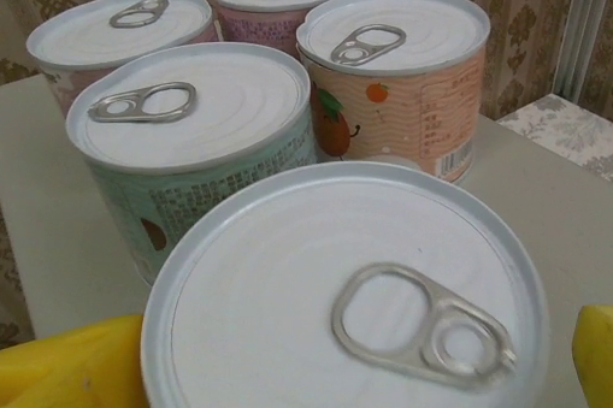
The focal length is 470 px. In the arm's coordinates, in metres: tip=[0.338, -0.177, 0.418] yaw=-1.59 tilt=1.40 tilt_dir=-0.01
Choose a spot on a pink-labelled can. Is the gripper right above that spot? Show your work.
Pink-labelled can: pixel (94, 37)
Going straight down, the gripper lands at: (366, 333)
Error right in the picture ~ -0.110 m
Error up in the picture ~ 0.132 m
Picture right, in the arm's axes = (cos(yaw), sin(yaw)) = (cos(-1.59), sin(-1.59)) = (-0.019, -1.000)
Picture up, in the arm's axes = (-sin(yaw), cos(yaw)) = (1.000, -0.019)
Move = error right * picture right + error up * picture up = -0.110 * (-0.019, -1.000) + 0.132 * (1.000, -0.019) = (0.134, 0.107) m
Goal = tip + move = (0.338, -0.177) + (0.134, 0.107) = (0.472, -0.070) m
Distance to move = sqrt(0.134**2 + 0.107**2) = 0.171 m
Lined up (within 0.02 m)? 0.171 >= 0.02, so no
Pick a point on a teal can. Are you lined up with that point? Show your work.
Teal can: pixel (190, 124)
Going straight down, the gripper lands at: (366, 333)
Error right in the picture ~ -0.051 m
Error up in the picture ~ 0.065 m
Picture right, in the arm's axes = (cos(yaw), sin(yaw)) = (cos(-1.59), sin(-1.59)) = (-0.019, -1.000)
Picture up, in the arm's axes = (-sin(yaw), cos(yaw)) = (1.000, -0.019)
Move = error right * picture right + error up * picture up = -0.051 * (-0.019, -1.000) + 0.065 * (1.000, -0.019) = (0.066, 0.050) m
Goal = tip + move = (0.338, -0.177) + (0.066, 0.050) = (0.404, -0.127) m
Distance to move = sqrt(0.066**2 + 0.050**2) = 0.083 m
Lined up (within 0.02 m)? 0.083 >= 0.02, so no
